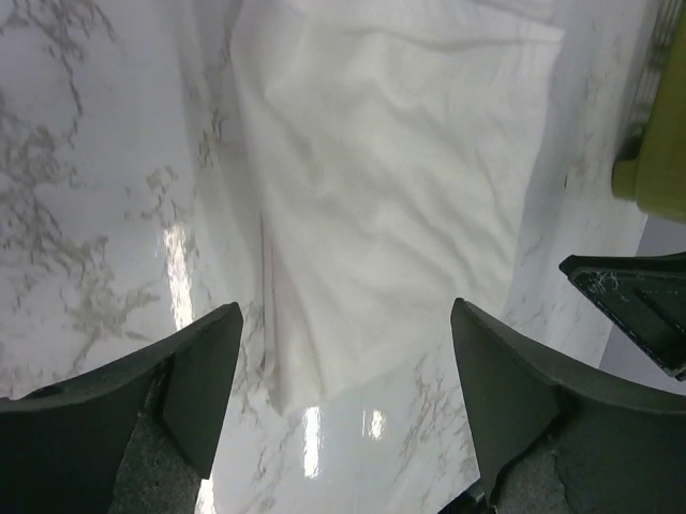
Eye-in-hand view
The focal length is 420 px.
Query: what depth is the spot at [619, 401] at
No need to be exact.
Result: approx. 6 centimeters
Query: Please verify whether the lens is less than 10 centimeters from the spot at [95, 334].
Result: nope
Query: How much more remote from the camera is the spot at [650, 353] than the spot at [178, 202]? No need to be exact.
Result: approx. 8 centimeters
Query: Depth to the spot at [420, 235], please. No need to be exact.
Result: approx. 28 centimeters
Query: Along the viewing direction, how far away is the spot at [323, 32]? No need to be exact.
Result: approx. 19 centimeters
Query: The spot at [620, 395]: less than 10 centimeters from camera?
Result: yep
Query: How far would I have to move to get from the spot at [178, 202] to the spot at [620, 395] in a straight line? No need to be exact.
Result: approx. 17 centimeters
